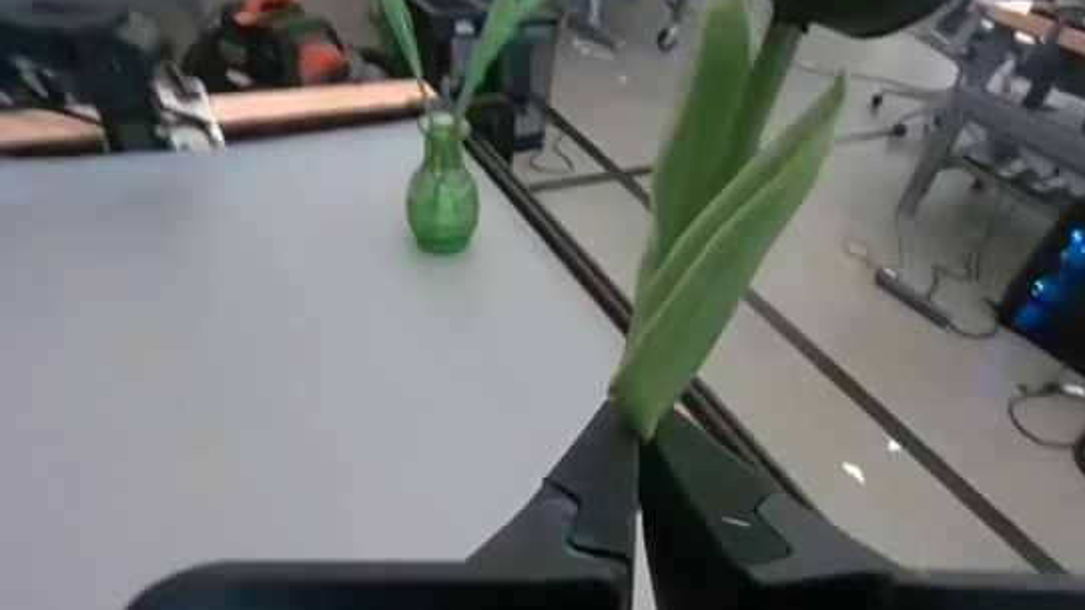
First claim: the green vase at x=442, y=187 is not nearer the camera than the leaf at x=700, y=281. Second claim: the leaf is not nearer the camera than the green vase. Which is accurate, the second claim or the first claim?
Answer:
the first claim
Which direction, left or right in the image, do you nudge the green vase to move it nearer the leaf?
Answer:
right
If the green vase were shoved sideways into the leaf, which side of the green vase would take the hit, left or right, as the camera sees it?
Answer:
right
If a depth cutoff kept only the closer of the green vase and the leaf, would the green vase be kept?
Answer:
no
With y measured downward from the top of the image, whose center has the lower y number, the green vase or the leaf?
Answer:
the green vase
